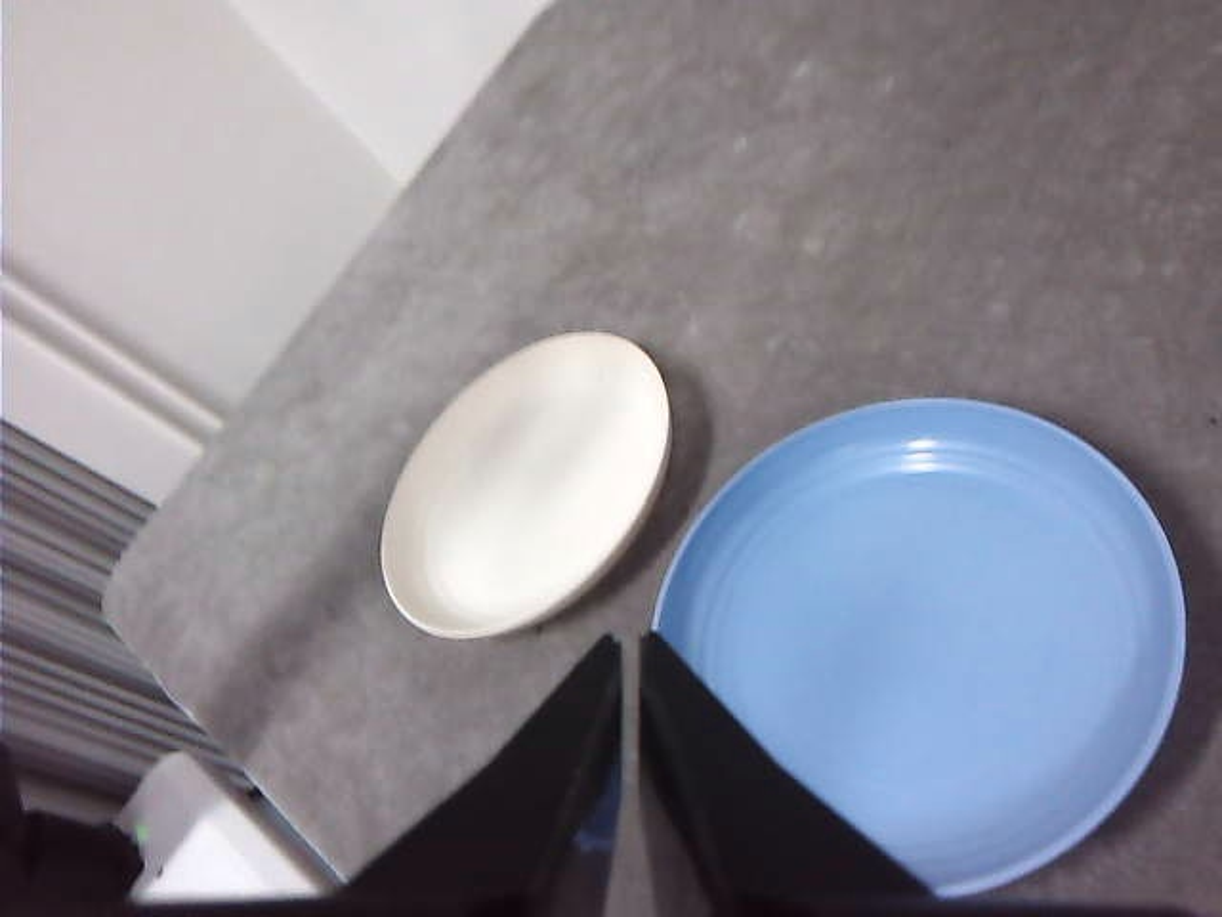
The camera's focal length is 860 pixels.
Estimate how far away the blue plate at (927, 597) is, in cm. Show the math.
Physical span ≈ 18.7 cm
Edges: (777, 445), (1126, 794)
Span in the image = √((1126 − 777)² + (794 − 445)²) = 494 px
Depth = focal length × physical span / span in the image = 860 × 18.7 / 494 = 32.6 cm
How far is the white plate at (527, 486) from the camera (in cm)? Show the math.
Physical span ≈ 19.5 cm
Edges: (401, 612), (651, 362)
Span in the image = √((651 − 401)² + (612 − 362)²) = 354 px
Depth = focal length × physical span / span in the image = 860 × 19.5 / 354 = 47.4 cm
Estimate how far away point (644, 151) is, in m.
0.649
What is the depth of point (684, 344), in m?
0.509
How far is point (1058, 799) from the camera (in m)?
0.278
